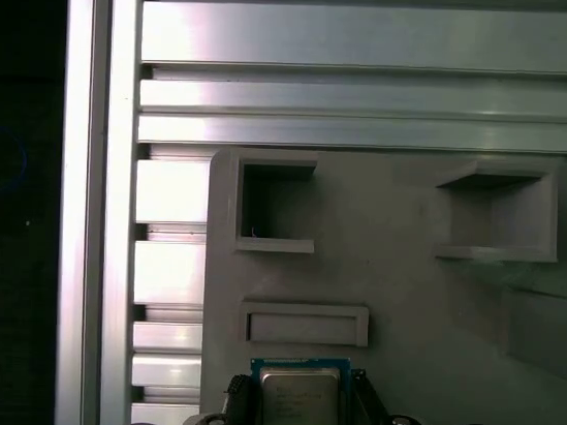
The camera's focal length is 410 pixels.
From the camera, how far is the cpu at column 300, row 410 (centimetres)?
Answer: 14.2 centimetres.
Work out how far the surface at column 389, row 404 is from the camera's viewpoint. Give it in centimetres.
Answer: 19.0 centimetres.
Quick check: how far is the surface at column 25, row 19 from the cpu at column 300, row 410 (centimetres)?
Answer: 130.1 centimetres.
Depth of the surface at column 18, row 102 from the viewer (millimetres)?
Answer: 1069 millimetres.
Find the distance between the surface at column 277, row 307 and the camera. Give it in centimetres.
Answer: 18.2 centimetres.
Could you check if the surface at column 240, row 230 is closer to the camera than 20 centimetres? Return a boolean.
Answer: True
